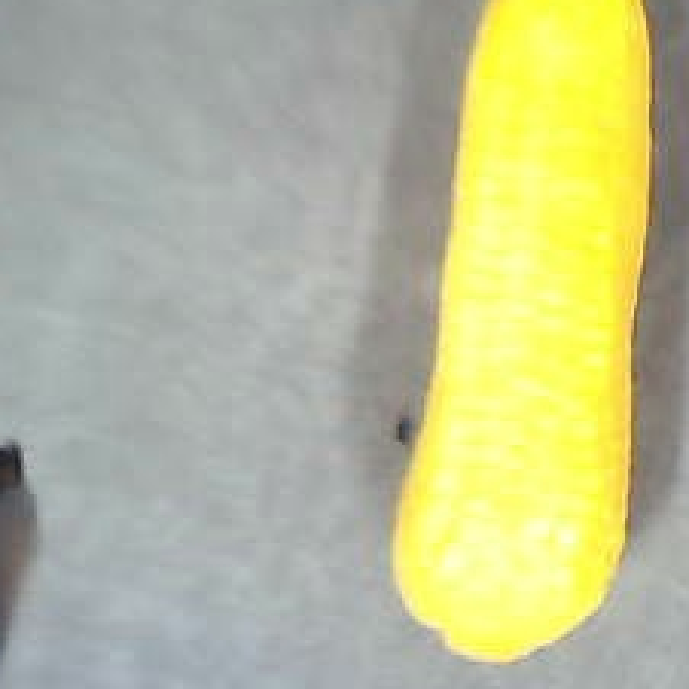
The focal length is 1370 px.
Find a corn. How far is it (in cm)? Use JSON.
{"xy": [531, 294], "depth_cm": 25.0}
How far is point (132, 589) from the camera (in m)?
0.287
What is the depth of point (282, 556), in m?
0.285
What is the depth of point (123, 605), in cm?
28.7
